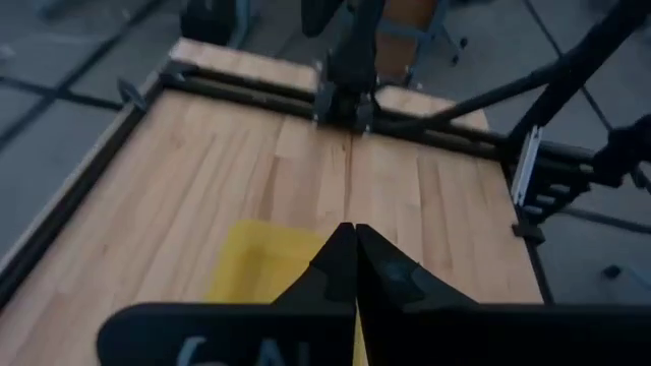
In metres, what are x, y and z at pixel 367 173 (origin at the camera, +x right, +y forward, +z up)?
(0.075, 0.625, 0.024)

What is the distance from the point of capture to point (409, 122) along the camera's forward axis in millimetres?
693

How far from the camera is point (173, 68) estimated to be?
0.677 meters

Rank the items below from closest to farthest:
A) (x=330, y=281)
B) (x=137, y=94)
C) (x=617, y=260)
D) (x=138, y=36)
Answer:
1. (x=330, y=281)
2. (x=137, y=94)
3. (x=617, y=260)
4. (x=138, y=36)

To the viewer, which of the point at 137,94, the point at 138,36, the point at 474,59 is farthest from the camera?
the point at 474,59

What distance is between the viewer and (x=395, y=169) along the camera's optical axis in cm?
64.7

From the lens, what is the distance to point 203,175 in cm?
55.0

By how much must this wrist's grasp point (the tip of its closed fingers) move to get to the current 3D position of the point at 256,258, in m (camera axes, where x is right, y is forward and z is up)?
(-0.113, 0.367, -0.086)

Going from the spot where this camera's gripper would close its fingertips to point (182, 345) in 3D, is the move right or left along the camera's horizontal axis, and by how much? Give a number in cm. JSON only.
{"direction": "left", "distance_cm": 2.6}

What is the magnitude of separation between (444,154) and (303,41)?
2106 mm

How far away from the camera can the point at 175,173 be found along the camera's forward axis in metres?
0.540

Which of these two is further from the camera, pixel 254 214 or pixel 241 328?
pixel 254 214

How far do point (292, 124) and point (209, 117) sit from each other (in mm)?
162

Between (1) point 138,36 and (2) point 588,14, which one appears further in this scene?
(2) point 588,14

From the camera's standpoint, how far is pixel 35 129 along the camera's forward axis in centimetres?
158.0

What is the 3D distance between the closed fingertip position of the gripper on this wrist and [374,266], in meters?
0.033

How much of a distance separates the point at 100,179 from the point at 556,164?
2.927 feet

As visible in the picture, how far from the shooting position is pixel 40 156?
4.908ft

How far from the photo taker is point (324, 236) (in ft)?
1.713

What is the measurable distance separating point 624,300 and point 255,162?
1991 millimetres

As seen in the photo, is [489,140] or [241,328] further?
[489,140]

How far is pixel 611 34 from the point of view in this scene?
489mm

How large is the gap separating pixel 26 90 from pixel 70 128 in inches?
15.09

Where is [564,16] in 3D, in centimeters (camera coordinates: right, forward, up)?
(302.5, 417.2, 217.1)

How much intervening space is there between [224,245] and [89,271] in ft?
0.556

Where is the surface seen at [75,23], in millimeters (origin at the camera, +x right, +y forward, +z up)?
(-1659, 2146, 1069)

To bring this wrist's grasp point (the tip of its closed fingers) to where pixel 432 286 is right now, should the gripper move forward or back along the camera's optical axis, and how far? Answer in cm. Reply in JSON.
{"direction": "back", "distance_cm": 4.3}
